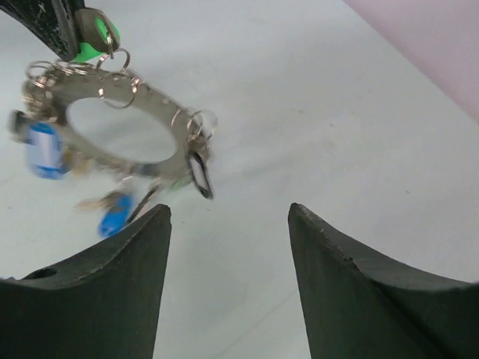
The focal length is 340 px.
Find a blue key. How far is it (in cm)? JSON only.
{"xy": [114, 220], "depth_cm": 34.2}
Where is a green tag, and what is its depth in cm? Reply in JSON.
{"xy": [88, 53], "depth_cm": 18.7}
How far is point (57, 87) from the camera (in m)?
0.217
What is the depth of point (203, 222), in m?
0.363
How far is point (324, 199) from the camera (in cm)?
40.9
